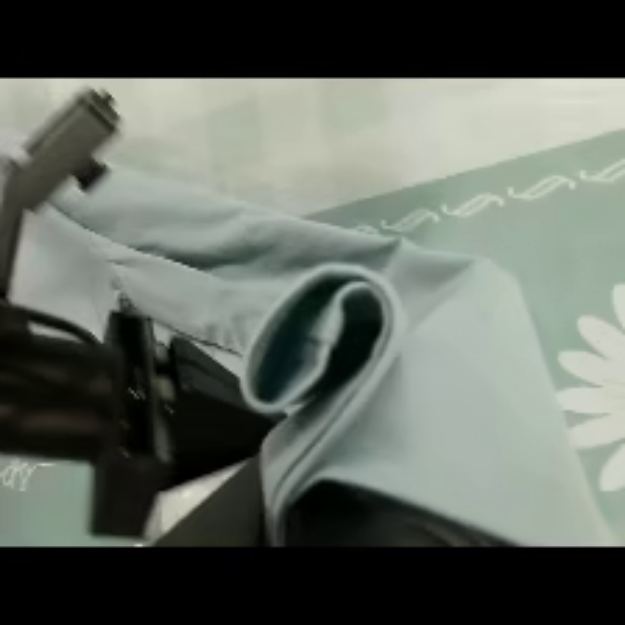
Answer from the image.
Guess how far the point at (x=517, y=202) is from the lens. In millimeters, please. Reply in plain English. About 345 mm from the camera.
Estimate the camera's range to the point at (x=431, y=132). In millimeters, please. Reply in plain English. 361 mm or so.
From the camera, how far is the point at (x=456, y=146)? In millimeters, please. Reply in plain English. Close to 356 mm.
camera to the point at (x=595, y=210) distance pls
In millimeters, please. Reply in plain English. It's about 329 mm away.
